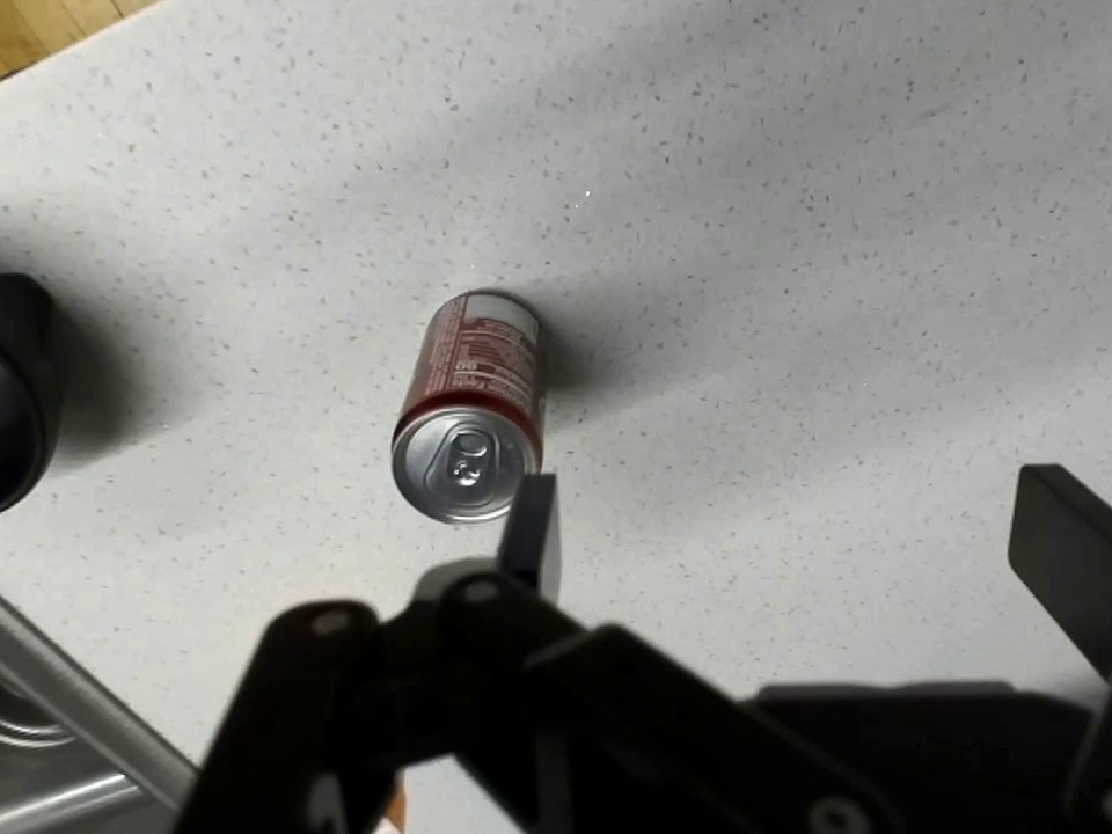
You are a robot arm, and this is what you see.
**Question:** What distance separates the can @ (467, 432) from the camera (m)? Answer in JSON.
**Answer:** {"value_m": 0.309}

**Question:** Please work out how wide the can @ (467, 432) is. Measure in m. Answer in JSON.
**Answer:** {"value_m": 0.052}

